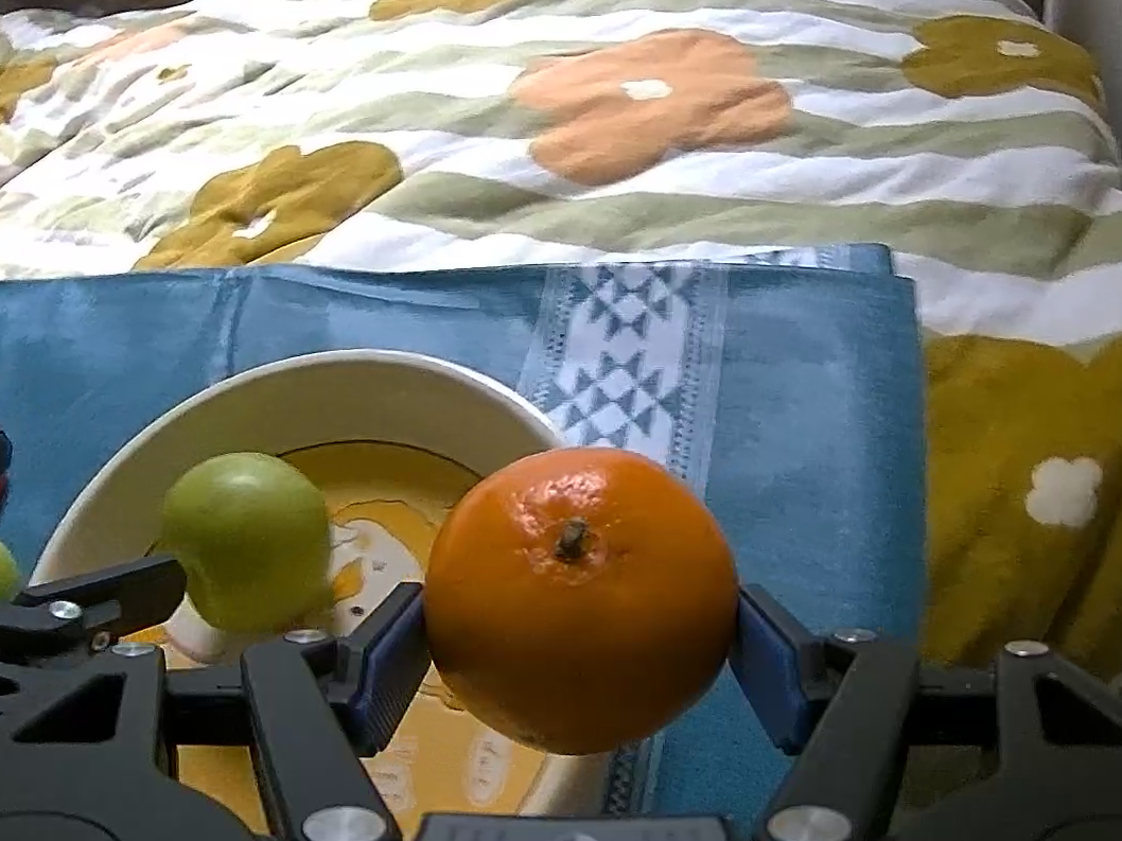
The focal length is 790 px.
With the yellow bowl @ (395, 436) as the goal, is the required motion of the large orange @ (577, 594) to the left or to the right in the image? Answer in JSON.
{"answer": "left"}
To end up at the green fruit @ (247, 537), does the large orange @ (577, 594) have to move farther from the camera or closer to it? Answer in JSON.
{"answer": "farther"}
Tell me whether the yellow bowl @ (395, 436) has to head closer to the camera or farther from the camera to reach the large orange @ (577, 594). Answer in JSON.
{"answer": "closer"}
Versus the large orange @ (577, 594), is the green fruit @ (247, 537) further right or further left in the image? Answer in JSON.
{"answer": "left"}
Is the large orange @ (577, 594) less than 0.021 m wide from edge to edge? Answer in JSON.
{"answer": false}
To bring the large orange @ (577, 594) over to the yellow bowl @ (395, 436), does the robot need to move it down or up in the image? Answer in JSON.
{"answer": "up"}
